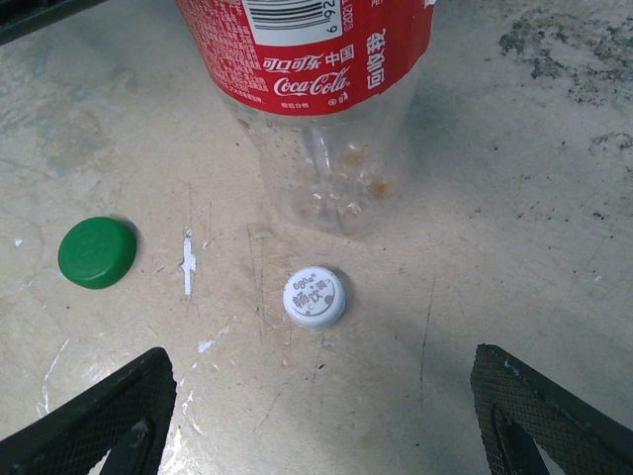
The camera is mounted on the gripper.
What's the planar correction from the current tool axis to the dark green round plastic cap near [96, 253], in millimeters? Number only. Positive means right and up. -123, -33
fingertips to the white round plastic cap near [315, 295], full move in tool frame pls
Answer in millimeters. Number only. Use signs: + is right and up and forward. -3, -38, 81
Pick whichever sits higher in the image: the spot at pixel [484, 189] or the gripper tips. the spot at pixel [484, 189]
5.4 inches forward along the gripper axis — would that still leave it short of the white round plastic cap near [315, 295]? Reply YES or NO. NO
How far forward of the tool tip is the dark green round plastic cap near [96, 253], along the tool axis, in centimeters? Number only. 11.0
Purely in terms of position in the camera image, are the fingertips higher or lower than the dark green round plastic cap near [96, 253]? lower
